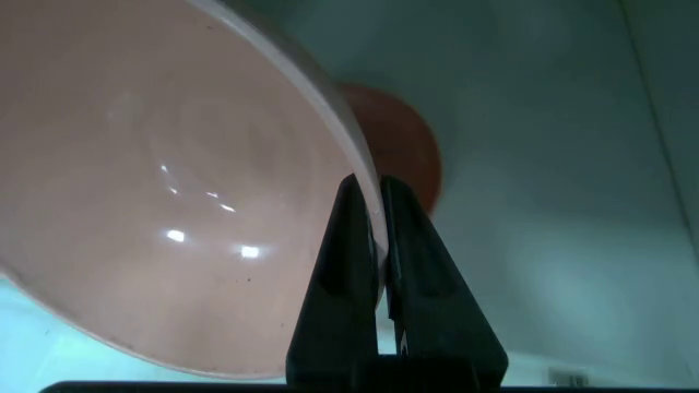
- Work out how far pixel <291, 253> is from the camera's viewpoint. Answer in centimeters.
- roughly 15.7 cm
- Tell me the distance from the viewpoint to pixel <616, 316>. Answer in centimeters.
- roughly 18.5 cm
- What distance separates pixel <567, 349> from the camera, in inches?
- roughly 7.1 in
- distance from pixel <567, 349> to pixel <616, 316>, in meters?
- roughly 0.033 m
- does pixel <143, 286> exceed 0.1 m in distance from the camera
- yep
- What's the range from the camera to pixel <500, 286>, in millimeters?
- roughly 204 mm
